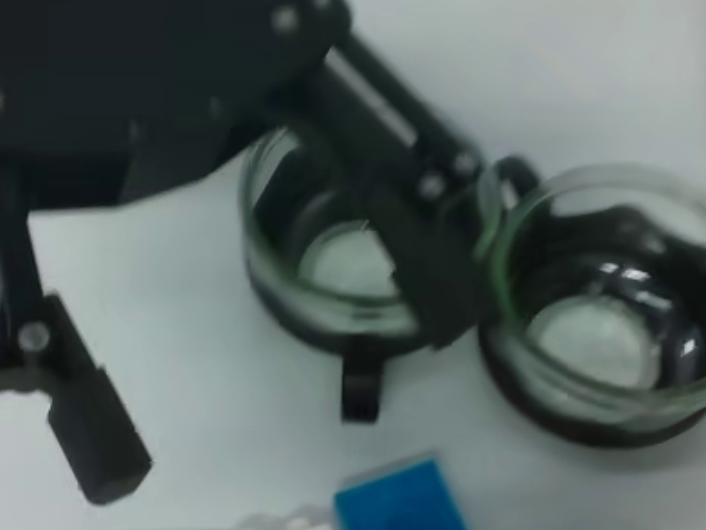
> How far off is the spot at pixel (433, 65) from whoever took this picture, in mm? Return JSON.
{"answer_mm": 401}
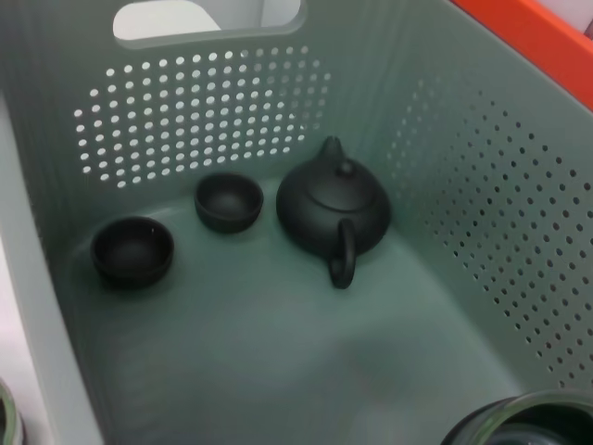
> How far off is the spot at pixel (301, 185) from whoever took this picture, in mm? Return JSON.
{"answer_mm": 408}
